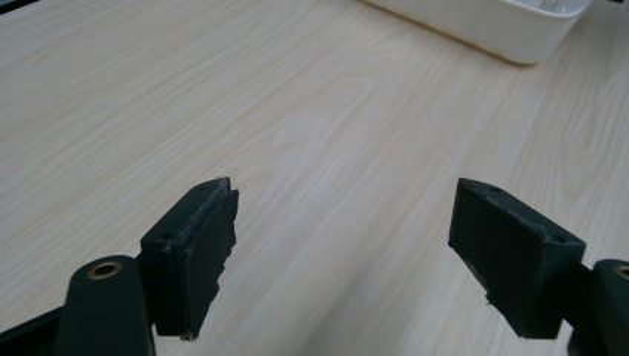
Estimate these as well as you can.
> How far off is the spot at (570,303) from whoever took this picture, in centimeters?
7.0
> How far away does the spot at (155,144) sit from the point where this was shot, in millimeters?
229
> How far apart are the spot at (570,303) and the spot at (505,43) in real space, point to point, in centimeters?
27.5
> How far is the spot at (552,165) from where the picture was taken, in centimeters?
22.1
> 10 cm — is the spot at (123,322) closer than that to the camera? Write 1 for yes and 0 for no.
1
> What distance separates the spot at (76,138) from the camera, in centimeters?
23.3
